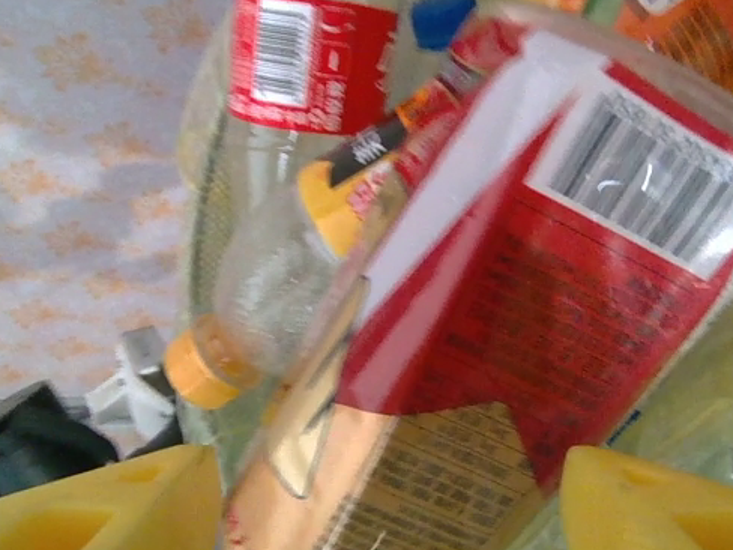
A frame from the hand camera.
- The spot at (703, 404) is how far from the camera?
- Roughly 11 cm.
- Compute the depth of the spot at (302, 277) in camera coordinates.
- Roughly 17 cm.
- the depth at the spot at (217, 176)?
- Roughly 28 cm.
